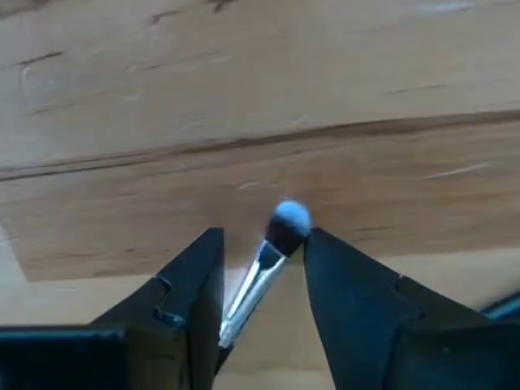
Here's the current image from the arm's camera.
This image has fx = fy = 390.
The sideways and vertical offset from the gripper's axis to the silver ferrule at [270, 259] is 0.0 centimeters to the right and 0.6 centimeters down.
